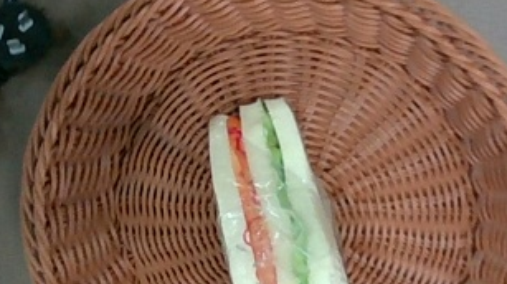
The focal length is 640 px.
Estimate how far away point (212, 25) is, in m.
0.354
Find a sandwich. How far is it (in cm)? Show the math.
Position in the image: (278, 233)
Edges: (227, 257), (334, 235)
Span in pixels = sqrt((334 - 227)**2 + (257 - 235)**2) = 109 px
True span ~ 5.2 cm
Distance = focal length * true span / span in pixels = 640 * 5.2 / 109 = 30.5 cm
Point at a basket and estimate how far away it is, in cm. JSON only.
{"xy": [421, 131], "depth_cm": 36.7}
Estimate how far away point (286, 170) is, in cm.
32.7
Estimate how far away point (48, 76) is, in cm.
39.5
